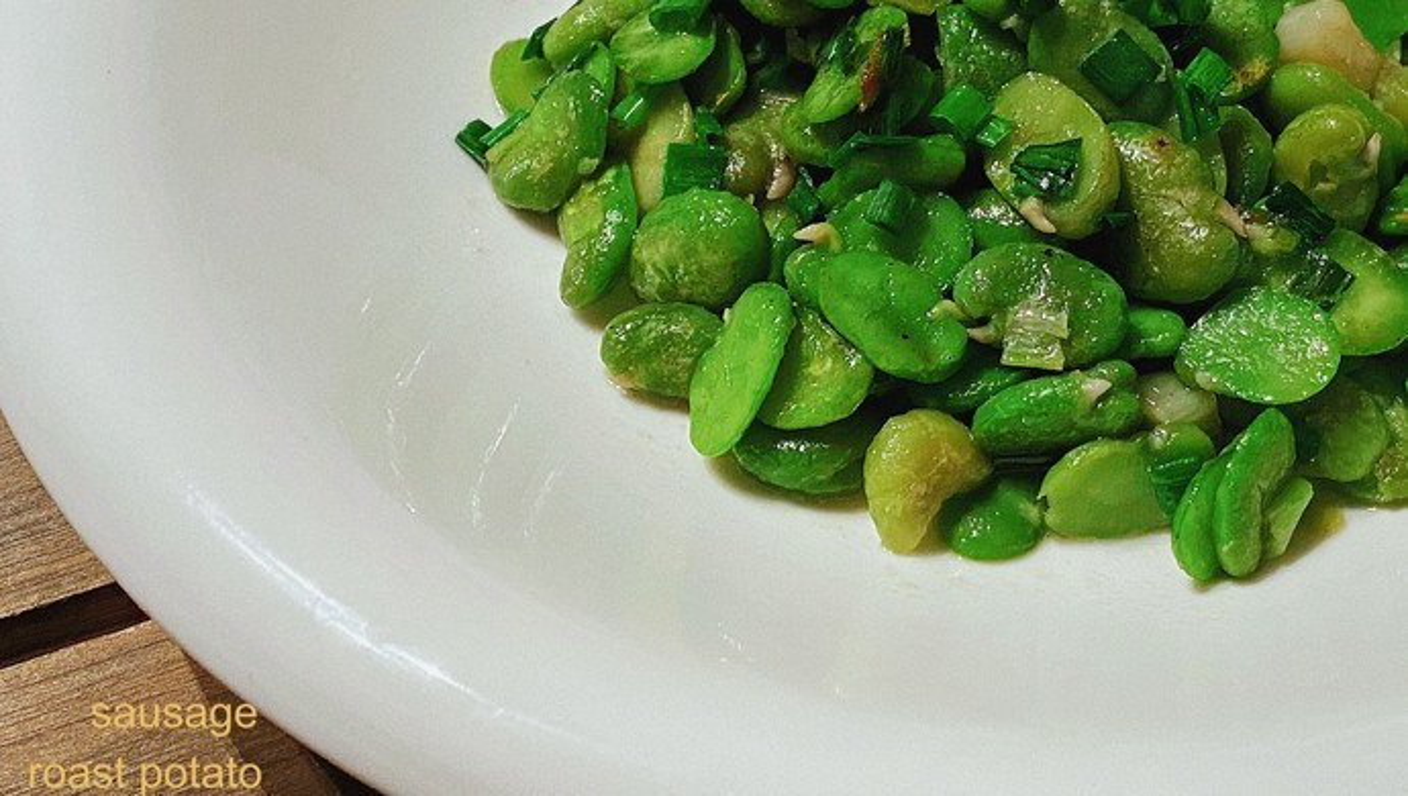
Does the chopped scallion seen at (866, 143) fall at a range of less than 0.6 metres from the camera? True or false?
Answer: true
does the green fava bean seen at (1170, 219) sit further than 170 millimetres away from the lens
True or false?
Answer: true
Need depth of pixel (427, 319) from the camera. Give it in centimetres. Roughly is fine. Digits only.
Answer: 25
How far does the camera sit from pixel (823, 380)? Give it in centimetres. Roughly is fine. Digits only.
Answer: 24
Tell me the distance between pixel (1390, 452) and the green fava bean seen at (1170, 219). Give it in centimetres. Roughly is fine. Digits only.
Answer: 4
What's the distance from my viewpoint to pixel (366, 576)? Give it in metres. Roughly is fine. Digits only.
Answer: 0.20
